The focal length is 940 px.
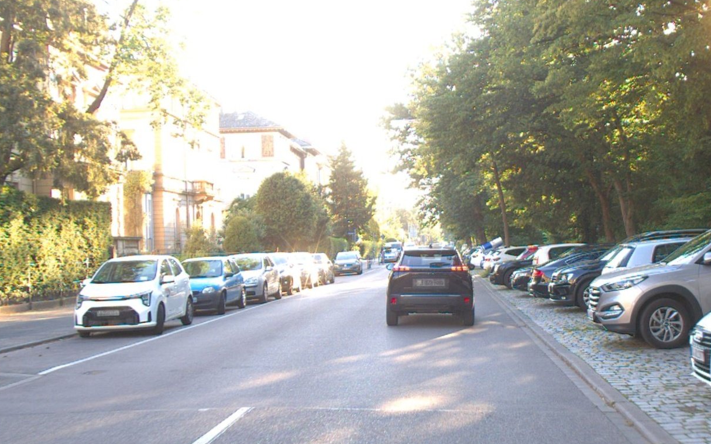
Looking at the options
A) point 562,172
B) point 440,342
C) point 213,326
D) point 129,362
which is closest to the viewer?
point 129,362

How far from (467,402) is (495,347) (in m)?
5.46

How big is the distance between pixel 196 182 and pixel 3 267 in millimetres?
41322

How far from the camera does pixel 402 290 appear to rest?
18.1 metres

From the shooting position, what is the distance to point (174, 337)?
1800 centimetres

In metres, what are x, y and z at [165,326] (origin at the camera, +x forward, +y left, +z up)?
(18.38, 3.66, -1.92)

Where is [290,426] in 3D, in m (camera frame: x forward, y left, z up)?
(8.26, 0.57, -1.71)

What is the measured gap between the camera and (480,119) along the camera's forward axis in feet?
151

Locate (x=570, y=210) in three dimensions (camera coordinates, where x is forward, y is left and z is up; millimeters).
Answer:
(46902, -10762, 546)

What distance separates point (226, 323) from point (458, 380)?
10922 millimetres

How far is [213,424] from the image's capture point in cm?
843

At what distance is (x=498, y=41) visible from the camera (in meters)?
36.3

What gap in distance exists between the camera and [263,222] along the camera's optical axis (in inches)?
2496

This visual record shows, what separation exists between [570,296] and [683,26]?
22.5ft

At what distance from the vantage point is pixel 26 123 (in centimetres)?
2571

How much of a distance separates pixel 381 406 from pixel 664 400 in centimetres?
281

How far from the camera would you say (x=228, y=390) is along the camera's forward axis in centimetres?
1067

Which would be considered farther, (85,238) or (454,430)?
(85,238)

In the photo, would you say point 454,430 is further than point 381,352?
No

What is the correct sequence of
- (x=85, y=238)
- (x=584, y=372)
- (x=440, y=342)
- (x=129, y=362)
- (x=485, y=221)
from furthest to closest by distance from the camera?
(x=485, y=221), (x=85, y=238), (x=440, y=342), (x=129, y=362), (x=584, y=372)

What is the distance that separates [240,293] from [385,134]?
5516 cm

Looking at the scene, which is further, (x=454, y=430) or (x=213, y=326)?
(x=213, y=326)

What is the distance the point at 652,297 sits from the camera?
43.0 ft
